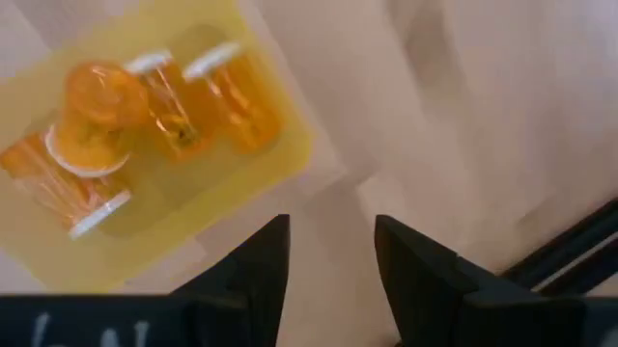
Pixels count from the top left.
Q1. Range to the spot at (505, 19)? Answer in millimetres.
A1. 289 mm

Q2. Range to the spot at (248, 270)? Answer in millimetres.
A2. 65 mm

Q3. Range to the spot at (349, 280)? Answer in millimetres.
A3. 319 mm

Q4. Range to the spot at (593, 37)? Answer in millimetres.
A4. 316 mm

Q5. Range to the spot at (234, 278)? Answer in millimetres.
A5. 62 mm

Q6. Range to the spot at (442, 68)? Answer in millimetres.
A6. 287 mm

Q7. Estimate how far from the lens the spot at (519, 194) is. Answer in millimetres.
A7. 344 mm

